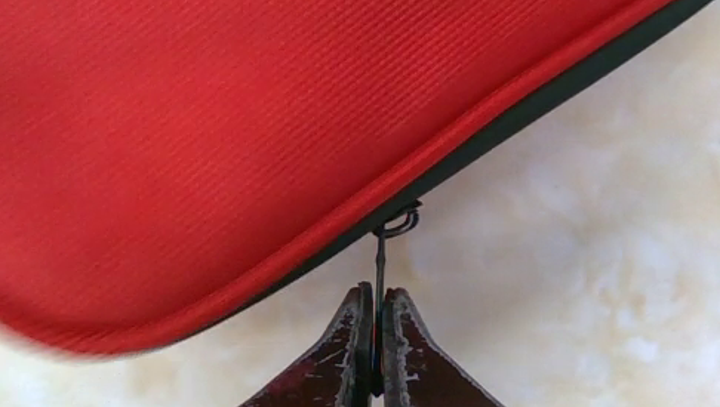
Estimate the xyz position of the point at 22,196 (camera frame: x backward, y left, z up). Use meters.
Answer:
(-0.132, 0.067, 0.001)

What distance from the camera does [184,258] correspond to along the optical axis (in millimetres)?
128

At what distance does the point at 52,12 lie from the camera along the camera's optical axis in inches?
5.38

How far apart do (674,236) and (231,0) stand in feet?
0.612

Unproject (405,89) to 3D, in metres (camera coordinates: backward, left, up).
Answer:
(-0.132, -0.010, 0.023)

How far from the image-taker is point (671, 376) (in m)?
0.231

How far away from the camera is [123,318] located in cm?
12.8

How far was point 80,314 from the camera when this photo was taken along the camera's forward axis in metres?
0.128

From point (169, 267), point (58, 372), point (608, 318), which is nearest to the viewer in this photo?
point (169, 267)

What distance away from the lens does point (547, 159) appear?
0.767 ft

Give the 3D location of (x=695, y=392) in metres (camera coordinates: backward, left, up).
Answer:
(-0.232, -0.127, -0.072)

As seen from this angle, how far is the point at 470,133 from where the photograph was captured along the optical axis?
5.37 inches

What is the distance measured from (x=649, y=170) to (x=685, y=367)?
0.248 feet

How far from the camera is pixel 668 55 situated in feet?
0.800

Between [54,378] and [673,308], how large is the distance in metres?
0.218

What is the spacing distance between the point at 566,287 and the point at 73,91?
0.569 ft

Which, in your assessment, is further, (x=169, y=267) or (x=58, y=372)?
(x=58, y=372)

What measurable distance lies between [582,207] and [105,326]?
171 millimetres

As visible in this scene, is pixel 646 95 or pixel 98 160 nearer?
pixel 98 160

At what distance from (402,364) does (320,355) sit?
1.4cm

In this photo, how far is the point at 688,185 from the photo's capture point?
239 mm

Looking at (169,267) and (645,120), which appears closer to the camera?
(169,267)

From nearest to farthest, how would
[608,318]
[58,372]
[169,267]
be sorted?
[169,267] → [58,372] → [608,318]
